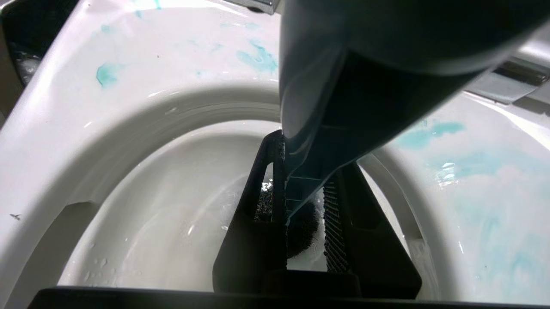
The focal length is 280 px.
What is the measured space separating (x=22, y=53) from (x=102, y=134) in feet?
1.02

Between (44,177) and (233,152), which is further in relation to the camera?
(233,152)

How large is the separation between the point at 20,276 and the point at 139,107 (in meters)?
0.14

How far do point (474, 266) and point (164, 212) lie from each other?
25.1 cm

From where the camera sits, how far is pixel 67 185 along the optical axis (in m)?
0.19

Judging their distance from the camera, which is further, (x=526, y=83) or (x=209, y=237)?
(x=209, y=237)

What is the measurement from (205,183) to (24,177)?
0.14 metres

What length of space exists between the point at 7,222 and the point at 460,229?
28.3 centimetres

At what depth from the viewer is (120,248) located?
0.814 ft

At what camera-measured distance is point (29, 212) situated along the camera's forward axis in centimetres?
17.3

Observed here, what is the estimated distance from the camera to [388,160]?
190 mm

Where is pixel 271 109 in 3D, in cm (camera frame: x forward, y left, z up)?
(22.4, 0.3, 3.8)

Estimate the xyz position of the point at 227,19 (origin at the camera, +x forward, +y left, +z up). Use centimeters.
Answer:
(20.6, 3.6, 10.3)

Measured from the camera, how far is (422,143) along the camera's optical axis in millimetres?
182

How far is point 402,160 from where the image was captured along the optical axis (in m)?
0.18

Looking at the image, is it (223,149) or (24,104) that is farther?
(223,149)

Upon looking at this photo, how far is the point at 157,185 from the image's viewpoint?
257 millimetres

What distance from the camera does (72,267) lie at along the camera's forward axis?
228mm

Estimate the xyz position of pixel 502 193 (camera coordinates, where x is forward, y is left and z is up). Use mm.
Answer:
(175, -147, -24)

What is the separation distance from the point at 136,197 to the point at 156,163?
1.42 inches

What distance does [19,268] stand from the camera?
18.0 cm
